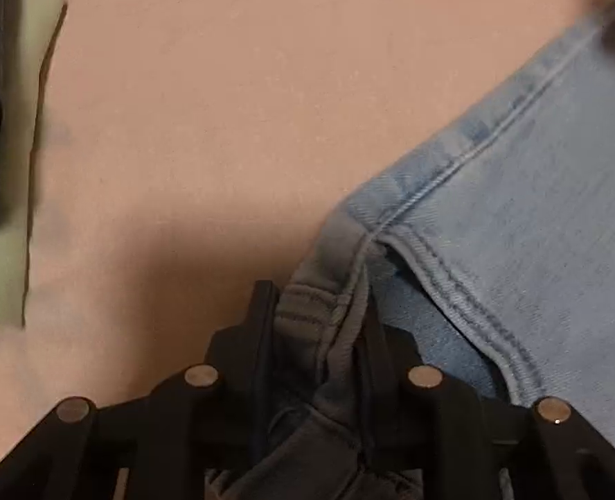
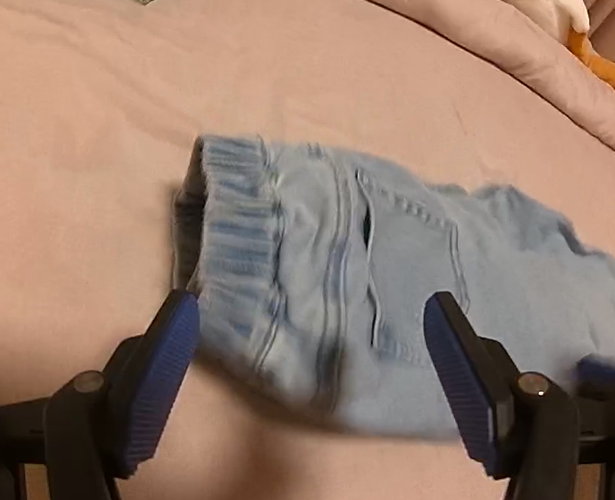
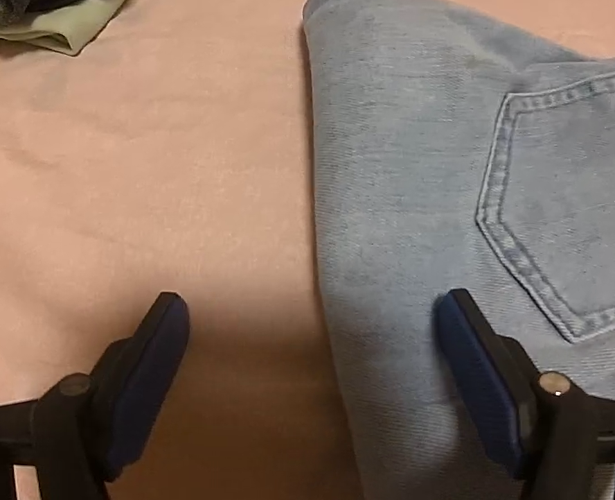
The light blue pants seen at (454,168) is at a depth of 122 mm.
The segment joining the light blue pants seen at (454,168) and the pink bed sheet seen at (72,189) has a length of 130 mm.
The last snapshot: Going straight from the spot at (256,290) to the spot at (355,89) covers 70 mm.
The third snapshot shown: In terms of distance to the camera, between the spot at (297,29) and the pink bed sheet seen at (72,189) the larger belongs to the spot at (297,29).
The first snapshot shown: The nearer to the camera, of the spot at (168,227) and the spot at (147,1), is the spot at (168,227).
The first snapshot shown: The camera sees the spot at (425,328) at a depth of 112 mm.
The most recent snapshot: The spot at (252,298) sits 122 mm from the camera.
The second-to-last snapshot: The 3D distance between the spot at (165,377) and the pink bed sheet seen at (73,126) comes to 183 mm.
